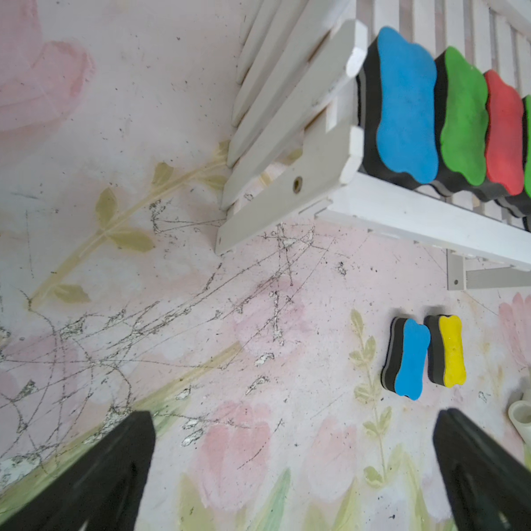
The physical width of the blue-topped felt eraser near (398,69) comes out to 3.7 cm.
At its longest, the blue-topped felt eraser near (398,69) measures roughly 7.2 cm.
